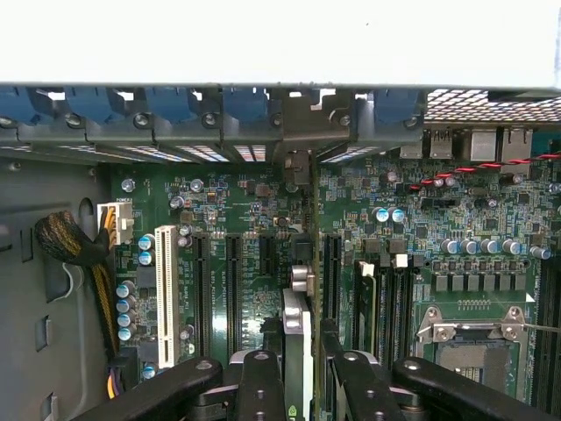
Range to the point at 538,53, in centimetres? Round it. Say it as you would aloud.

Seven centimetres.

Looking at this photo, what's the depth of the point at 403,48, in centimetres? Round it. Say it as you would aloud.

Six centimetres.

When you look at this picture and think about how far things are from the camera, which would you say is nearer, the point at 411,69 or the point at 444,110?

The point at 411,69.

